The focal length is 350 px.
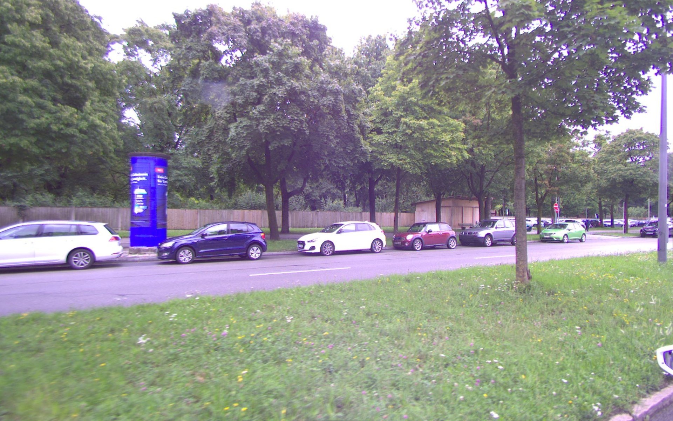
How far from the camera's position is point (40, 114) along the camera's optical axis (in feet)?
45.6

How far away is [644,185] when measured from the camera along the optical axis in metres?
38.4

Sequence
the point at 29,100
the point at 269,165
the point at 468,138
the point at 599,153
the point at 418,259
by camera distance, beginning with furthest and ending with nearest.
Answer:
1. the point at 599,153
2. the point at 269,165
3. the point at 29,100
4. the point at 418,259
5. the point at 468,138

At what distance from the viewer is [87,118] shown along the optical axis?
14.8 metres

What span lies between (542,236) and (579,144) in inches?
1353

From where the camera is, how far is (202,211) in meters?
32.4

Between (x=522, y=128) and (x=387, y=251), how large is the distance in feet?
30.5

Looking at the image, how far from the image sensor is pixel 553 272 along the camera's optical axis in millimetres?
7268

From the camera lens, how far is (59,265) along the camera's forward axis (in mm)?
11051

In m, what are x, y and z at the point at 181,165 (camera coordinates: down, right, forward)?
(-4.42, -15.18, 33.12)

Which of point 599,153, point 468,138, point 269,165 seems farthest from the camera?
point 599,153

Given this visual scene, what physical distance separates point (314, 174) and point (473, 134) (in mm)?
22369

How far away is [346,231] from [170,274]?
8255mm

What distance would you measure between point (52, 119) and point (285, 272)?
1262 cm

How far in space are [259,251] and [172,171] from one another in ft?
75.7

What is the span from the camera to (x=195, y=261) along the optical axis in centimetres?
1186

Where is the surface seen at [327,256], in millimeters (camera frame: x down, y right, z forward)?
(1592, -444, 13129)

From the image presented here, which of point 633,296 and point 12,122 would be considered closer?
point 633,296

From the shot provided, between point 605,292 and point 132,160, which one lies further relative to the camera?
point 132,160

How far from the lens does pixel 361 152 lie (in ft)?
52.8

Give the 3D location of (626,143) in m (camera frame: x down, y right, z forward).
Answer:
(-7.64, 32.81, 39.41)

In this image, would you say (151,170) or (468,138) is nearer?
(468,138)

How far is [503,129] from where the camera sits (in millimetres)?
6917
